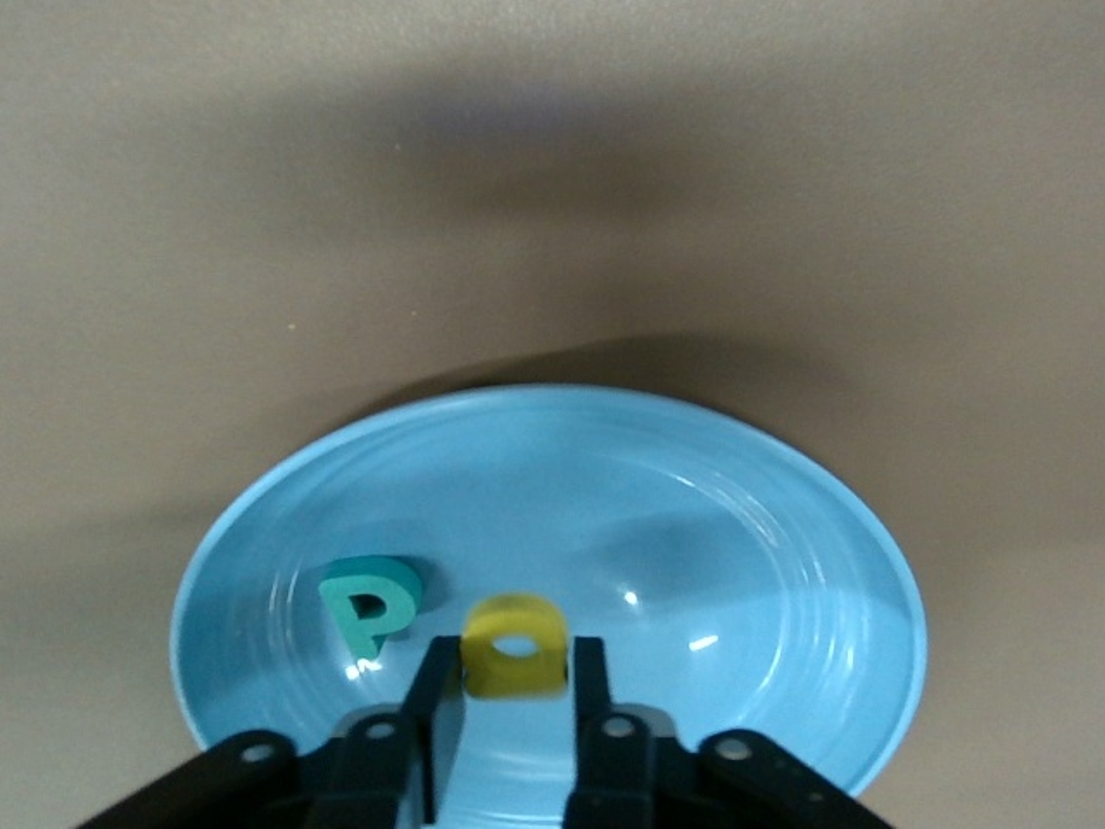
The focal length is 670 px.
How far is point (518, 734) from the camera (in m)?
0.214
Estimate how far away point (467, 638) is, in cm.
14.4
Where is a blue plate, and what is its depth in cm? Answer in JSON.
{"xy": [750, 596], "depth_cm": 18.5}
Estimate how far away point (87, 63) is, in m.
0.126
